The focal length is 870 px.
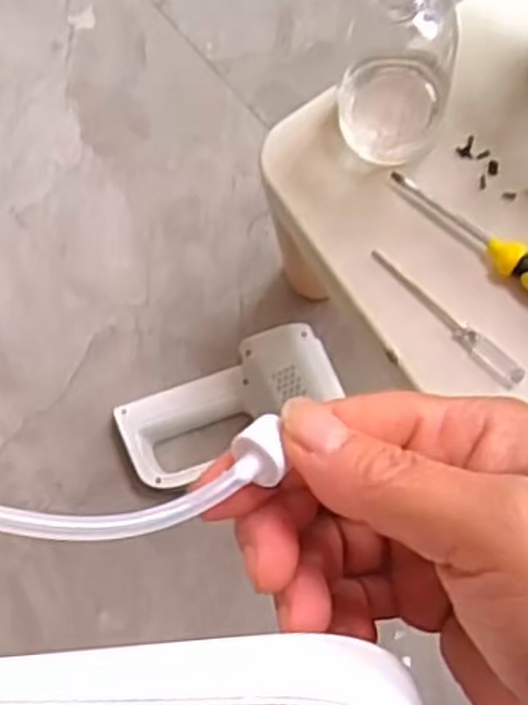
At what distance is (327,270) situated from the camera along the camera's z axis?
555mm

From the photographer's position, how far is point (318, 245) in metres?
0.555

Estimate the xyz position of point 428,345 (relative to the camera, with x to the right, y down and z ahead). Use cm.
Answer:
(10.0, -0.3, 53.1)

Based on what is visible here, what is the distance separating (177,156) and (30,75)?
0.553 feet

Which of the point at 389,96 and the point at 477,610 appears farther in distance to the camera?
the point at 389,96

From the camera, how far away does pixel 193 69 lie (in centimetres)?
86.3

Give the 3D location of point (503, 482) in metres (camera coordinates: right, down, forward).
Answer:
(0.051, 0.028, 0.183)

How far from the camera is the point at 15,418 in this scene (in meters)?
0.803

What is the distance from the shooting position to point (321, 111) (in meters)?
0.571

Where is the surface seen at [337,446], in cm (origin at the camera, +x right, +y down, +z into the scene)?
(1.7, 2.2, 19.8)

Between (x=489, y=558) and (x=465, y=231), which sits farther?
(x=465, y=231)

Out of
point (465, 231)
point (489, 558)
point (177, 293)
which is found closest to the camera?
point (489, 558)

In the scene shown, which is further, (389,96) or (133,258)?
(133,258)

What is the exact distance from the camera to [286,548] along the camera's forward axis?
0.209m

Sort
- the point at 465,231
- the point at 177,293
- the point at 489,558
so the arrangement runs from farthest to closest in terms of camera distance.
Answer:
the point at 177,293
the point at 465,231
the point at 489,558

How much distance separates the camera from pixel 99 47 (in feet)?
2.886

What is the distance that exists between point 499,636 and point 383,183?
1.366ft

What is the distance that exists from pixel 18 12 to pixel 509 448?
83.6 cm

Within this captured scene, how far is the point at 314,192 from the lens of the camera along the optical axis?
1.855ft

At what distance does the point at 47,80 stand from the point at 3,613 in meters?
0.502

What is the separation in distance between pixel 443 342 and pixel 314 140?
154 millimetres

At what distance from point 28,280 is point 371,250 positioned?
39.9cm

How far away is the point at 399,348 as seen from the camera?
1.747ft
